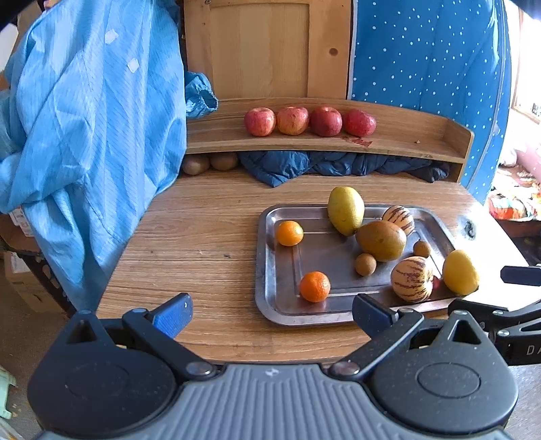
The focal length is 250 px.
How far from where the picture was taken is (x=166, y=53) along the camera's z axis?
36.8cm

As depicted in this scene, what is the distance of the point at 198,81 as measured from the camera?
16.24 inches

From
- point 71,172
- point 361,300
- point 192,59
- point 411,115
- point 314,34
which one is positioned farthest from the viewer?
point 411,115

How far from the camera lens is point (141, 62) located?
11.74 inches

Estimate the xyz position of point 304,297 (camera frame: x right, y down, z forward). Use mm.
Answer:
(35, 67, 264)

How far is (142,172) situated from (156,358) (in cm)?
38.9

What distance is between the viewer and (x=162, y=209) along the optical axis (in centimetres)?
40.6

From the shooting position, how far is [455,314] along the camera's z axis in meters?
0.08

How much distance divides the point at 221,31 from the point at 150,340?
56.0 cm

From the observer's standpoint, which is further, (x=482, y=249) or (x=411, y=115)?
(x=411, y=115)

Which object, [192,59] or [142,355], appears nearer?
[142,355]

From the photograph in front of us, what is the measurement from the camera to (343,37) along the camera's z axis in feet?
1.28

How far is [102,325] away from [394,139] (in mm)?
590

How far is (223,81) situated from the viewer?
46.5cm

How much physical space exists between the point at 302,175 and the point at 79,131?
1.309ft

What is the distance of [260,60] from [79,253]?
1.641 feet

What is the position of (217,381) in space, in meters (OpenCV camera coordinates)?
(-0.014, 0.038, 0.056)

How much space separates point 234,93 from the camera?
0.49m

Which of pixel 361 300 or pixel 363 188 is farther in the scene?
pixel 363 188

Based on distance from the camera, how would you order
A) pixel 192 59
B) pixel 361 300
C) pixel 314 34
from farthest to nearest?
pixel 192 59 > pixel 314 34 > pixel 361 300

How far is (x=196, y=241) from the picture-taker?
344 mm

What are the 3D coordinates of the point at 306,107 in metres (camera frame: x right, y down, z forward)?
(0.074, -0.272, 0.488)

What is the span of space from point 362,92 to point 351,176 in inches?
7.94
